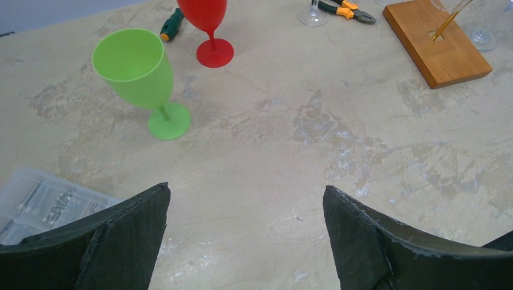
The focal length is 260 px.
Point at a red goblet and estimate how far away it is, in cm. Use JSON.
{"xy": [214, 55], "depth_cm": 51.3}
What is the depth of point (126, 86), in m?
0.298
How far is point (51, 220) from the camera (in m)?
0.380
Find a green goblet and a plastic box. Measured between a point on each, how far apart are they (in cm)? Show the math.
Green goblet: pixel (130, 63), depth ≈ 35.4 cm
Plastic box: pixel (45, 202), depth ≈ 38.7 cm
Gap across the image ≈ 24.6 cm
Depth gap = 38.7 − 35.4 = 3.3 cm
Straight-line distance = √(gap across the image² + depth gap²) = √(24.6² + 3.3²) = 24.8 cm
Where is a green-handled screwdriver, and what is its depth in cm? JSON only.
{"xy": [172, 24], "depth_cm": 51.9}
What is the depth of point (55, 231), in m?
0.081
